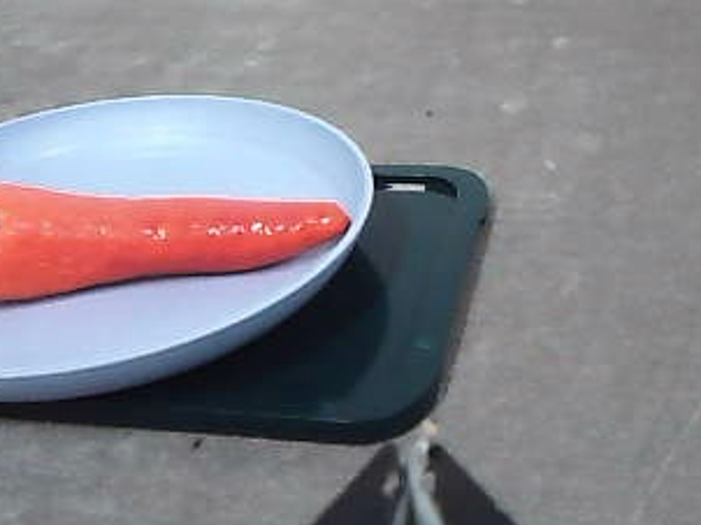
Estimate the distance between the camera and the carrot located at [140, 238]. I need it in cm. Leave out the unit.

36.6

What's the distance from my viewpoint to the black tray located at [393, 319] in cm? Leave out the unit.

35.6

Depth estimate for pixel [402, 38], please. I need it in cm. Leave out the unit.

59.5

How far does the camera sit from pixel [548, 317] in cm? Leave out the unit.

35.9

